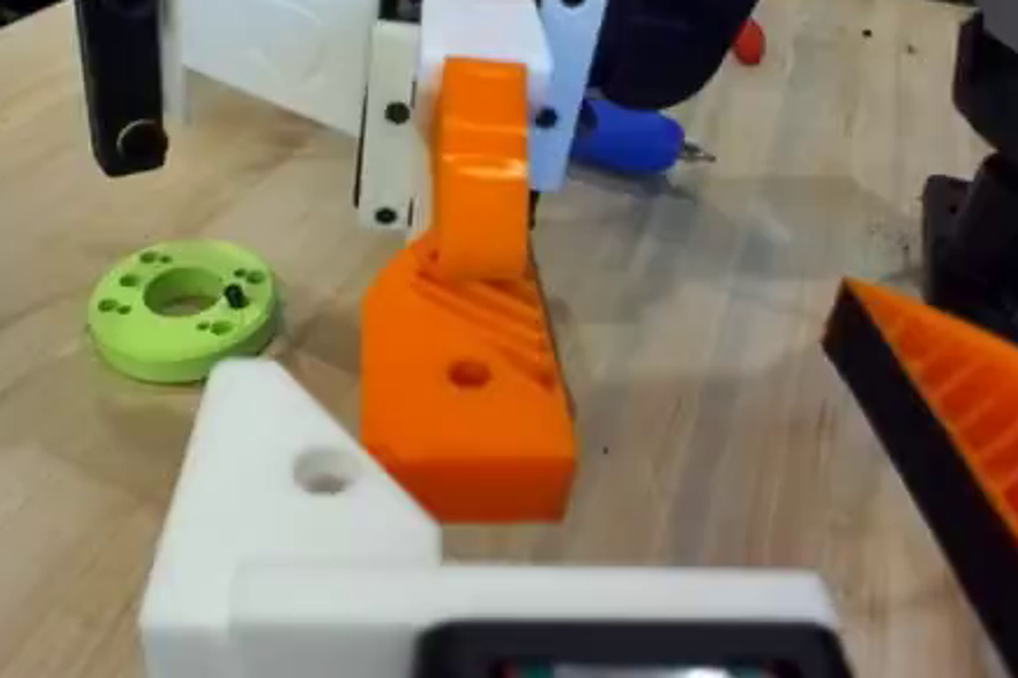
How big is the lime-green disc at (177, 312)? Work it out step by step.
Real size ≈ 8.6 cm
Edges: (87, 318), (275, 306)
Apparent size = √((275 - 87)² + (318 - 306)²) = 188 px
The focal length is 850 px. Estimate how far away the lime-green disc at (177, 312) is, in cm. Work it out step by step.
Depth = focal length × real size / apparent size = 850 × 8.6 / 188 = 38.9 cm
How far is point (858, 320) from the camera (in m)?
0.181
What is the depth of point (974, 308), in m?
0.436
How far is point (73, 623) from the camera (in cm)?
29.5
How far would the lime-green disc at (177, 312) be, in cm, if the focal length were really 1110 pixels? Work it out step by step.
Depth = focal length × real size / apparent size = 1110 × 8.6 / 188 = 50.8 cm
